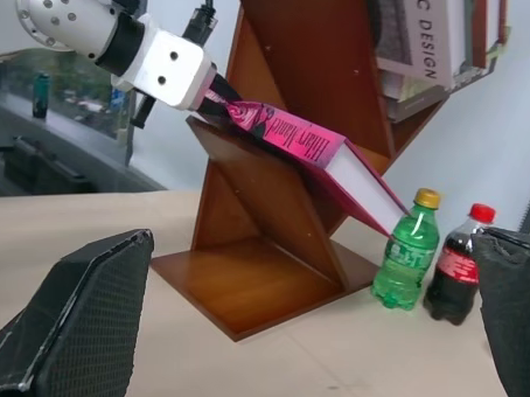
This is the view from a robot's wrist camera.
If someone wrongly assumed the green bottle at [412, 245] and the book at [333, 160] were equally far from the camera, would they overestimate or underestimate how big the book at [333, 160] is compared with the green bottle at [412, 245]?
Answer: overestimate
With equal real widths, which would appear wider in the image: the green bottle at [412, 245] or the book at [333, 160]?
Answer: the book
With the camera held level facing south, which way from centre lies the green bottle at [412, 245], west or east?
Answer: west
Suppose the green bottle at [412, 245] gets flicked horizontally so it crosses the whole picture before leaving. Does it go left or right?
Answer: left
